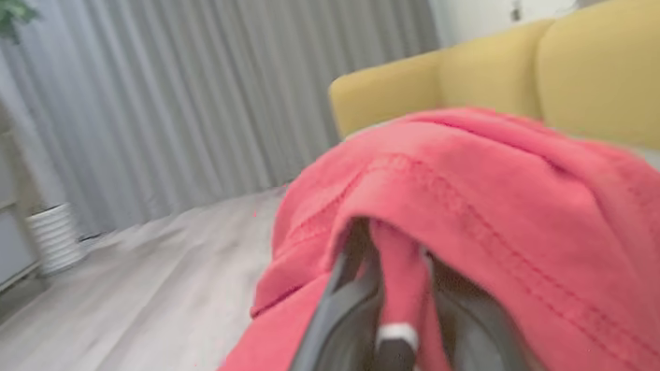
Does pixel column 60, row 272 appear closer to the camera than pixel column 5, row 56 in this picture?
Yes
What distance separates pixel column 66, row 168 from the camera, in feet? Tell me briefly.
It's roughly 11.8ft from the lens.
Less than 5ft from the camera: is that where pixel column 150, row 149 is?
No
Let me check the distance from pixel column 348, row 50 to pixel column 103, row 9. Report lengths in feet. Tell me briefly.
That's roughly 5.6ft.
Less than 5ft between the lens and pixel column 103, row 9?
No
